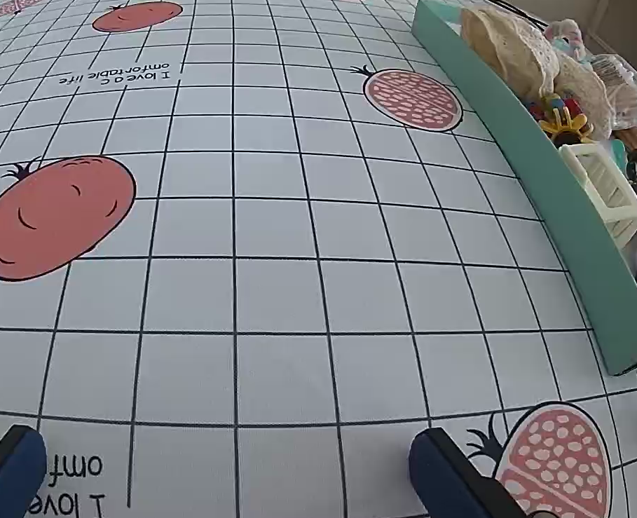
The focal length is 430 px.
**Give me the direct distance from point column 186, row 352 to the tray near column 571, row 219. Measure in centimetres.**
Approximately 17.3 centimetres.

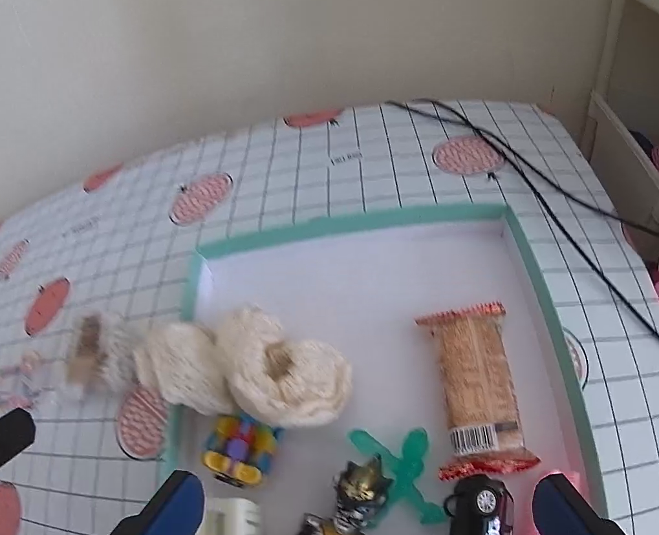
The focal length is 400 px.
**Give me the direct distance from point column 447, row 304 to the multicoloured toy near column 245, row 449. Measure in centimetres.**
Approximately 18.6 centimetres.

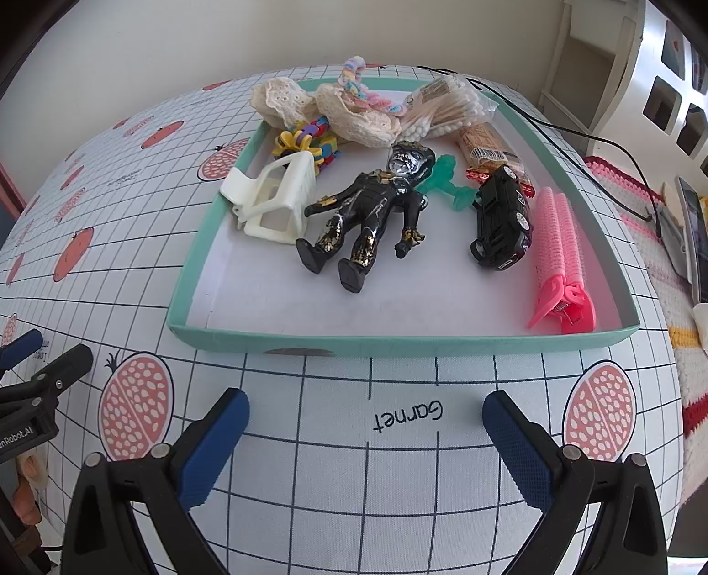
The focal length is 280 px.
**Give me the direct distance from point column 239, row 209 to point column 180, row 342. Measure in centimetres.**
Approximately 7.8 centimetres.

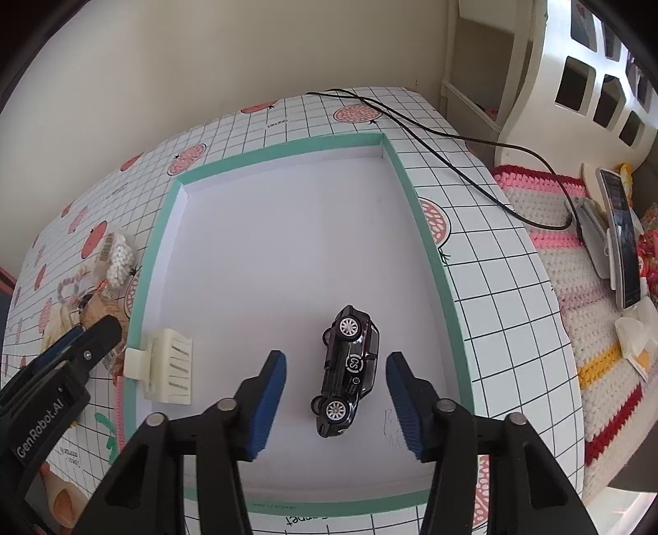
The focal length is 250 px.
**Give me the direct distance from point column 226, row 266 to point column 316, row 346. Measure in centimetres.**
Approximately 12.0 centimetres.

